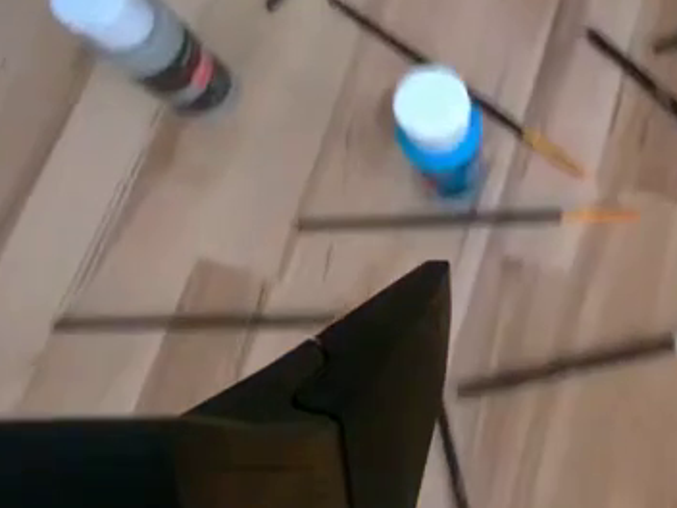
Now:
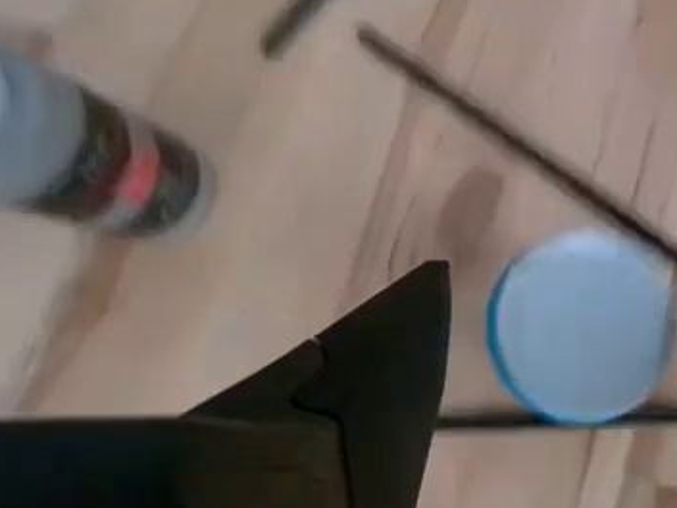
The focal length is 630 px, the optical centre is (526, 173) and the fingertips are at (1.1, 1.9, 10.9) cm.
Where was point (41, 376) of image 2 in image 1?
[127, 207]
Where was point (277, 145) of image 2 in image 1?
[277, 64]
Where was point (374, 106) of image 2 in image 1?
[338, 42]
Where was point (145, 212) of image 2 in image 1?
[202, 96]
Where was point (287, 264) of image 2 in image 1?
[284, 136]
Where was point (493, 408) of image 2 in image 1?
[406, 215]
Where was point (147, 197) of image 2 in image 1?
[205, 85]
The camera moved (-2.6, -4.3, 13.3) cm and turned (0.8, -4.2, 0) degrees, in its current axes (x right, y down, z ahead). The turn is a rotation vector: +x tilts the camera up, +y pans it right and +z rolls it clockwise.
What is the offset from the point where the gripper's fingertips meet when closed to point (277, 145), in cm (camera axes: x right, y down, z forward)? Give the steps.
Same point in image 1: (277, 64)
Lens distortion: small
Corrected for the turn = (277, 64) rotated by (-0.8, 4.2, 0) degrees = (329, 76)
Shift in y = 76 − 145 = -69 px
Pixels from centre = 76 − 173 = -97 px
Depth = (focal length × move down − pixels from centre × move ahead) / shift = (630 × (-4.3) − (-97) × 13.3) / (-69) = (-2709 − (-1290.1)) / (-69) = -1418.9 / (-69) = 20.6 cm
Right of the camera = (x − centre x) × depth / focal length = (277 − 526) × 20.6 / 630 = -8.1 cm
Down from the camera = (y − centre y) × depth / focal length = (145 − 173) × 20.6 / 630 = -0.9 cm
Offset = (right, down, depth) − fingertips = (-8.1, -0.9, 20.6) − (1.1, 1.9, 10.9) = (-9.2, -2.8, 9.7) cm
Would the fingertips close on that exact spot? no
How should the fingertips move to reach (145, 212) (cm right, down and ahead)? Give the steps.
Same point in image 1: (202, 96)
Lens distortion: small
Corrected for the turn = (202, 96) rotated by (-0.8, 4.2, 0) degrees = (259, 107)
Shift in x = 259 − 145 = 114 px
Pixels from centre = 259 − 526 = -267 px
Depth = (focal length × move right − pixels from centre × move ahead) / shift = (630 × (-2.6) − (-267) × 13.3) / 114 = (-1638 − (-3551.1)) / 114 = 1913.1 / 114 = 16.8 cm
Right of the camera ≈ -10.3 cm
Down from the camera ≈ 1.1 cm
Offset = (right, down, depth) − fingertips = (-10.3, 1.1, 16.8) − (1.1, 1.9, 10.9) = (-11.4, -0.8, 5.9) cm
Would the fingertips close on that exact spot? no
